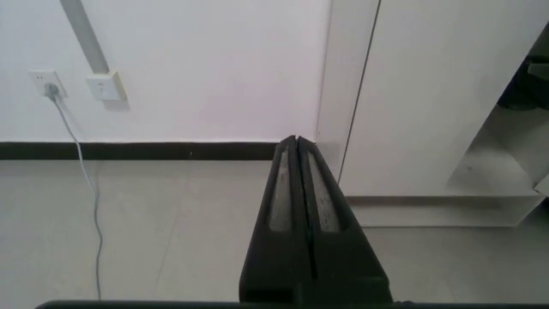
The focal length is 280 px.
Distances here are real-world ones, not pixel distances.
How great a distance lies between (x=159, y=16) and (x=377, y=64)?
464 millimetres

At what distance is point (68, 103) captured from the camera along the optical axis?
70.3cm

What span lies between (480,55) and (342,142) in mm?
237

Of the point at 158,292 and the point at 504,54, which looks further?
the point at 158,292

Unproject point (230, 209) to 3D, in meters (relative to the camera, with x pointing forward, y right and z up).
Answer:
(0.711, -0.109, -0.131)

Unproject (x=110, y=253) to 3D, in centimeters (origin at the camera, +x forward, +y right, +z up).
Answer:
(62.3, -36.9, -21.8)

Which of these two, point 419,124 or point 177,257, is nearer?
point 419,124

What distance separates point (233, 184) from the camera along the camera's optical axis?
30.20 inches

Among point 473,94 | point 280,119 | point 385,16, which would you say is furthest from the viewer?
point 280,119

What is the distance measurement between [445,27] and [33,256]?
90.1 cm

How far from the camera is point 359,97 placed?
432 mm

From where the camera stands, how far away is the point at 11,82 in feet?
2.18

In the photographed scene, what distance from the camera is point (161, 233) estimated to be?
66.0 centimetres

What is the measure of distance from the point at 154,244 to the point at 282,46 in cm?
54.0

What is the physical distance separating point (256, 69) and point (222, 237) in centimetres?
40.6

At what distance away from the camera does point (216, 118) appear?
741mm

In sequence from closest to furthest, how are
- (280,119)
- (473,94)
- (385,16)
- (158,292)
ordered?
(385,16) < (473,94) < (158,292) < (280,119)

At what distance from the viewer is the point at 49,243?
637mm

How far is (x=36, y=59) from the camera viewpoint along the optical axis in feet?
2.07

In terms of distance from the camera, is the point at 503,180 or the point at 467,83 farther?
the point at 503,180

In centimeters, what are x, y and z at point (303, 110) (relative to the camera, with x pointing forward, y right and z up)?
(73.1, 7.9, 12.4)

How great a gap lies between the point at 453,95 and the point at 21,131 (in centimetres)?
102.6

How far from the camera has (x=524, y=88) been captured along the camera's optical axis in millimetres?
513
